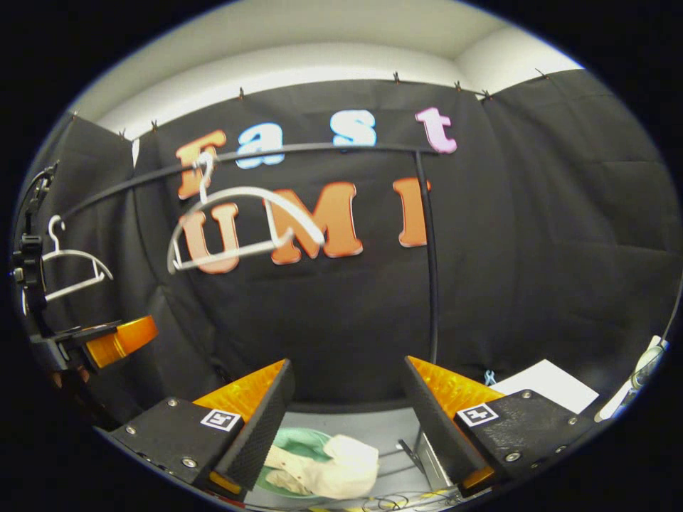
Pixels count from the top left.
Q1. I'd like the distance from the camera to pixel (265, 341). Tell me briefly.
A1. Pixel (265, 341) sits about 96.3 cm away.

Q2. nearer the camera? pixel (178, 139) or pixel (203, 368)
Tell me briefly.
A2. Pretty sure it's pixel (178, 139).

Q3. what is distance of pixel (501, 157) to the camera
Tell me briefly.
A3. About 85.9 cm.

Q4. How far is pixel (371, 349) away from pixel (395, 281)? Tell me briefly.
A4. Estimated: 37.4 cm.

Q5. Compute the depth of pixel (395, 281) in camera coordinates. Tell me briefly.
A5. Pixel (395, 281) sits about 89.8 cm away.

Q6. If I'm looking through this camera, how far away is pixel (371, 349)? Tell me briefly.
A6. 94.8 cm, roughly.

